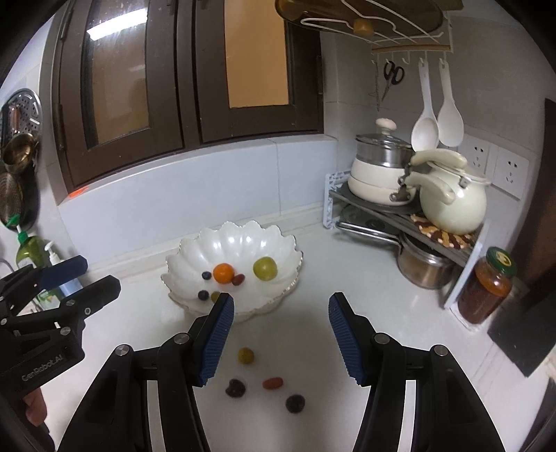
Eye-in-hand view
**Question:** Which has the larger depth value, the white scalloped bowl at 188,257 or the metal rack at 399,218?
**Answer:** The white scalloped bowl

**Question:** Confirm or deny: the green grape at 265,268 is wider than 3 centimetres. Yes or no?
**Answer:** Yes

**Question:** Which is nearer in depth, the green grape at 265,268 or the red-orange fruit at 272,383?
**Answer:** The red-orange fruit

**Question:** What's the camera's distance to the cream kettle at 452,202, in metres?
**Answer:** About 0.251 metres

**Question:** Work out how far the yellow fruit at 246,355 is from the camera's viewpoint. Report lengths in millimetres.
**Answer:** About 285 millimetres

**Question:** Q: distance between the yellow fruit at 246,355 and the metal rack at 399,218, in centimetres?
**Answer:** About 38.5 centimetres

